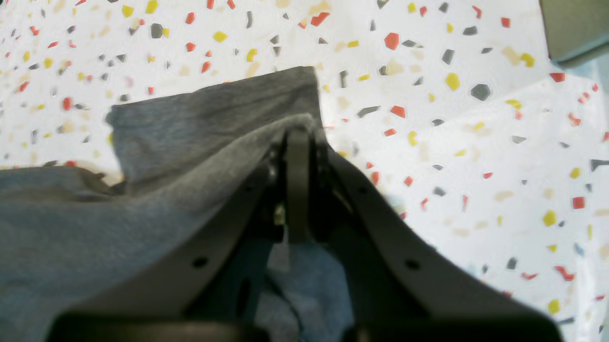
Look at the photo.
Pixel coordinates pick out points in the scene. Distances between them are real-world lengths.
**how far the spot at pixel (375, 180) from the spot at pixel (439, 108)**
~3.1 inches

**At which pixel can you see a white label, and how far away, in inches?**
I can't see the white label here.

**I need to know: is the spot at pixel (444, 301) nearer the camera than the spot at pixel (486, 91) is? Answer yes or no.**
Yes

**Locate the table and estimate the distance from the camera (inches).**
(476, 143), 8.3 inches

